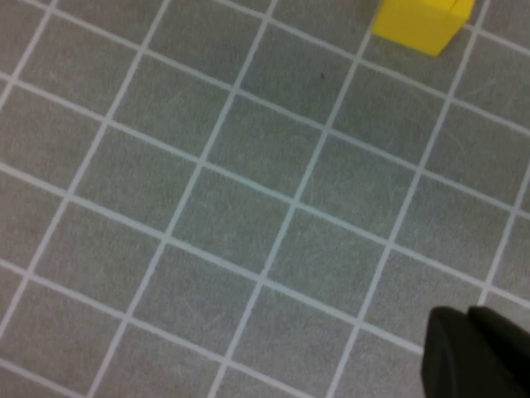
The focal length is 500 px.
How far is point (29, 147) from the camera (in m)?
0.23
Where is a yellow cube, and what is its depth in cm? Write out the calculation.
Pixel: (422, 25)
Edges: (373, 27), (460, 27)
Size in the image = 460 - 373 = 87 px
Actual size ≈ 3.9 cm
Depth = focal length × actual size / size in the image = 500 × 3.9 / 87 = 22.4 cm
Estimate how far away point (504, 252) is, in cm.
23.1
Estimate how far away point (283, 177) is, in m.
0.23
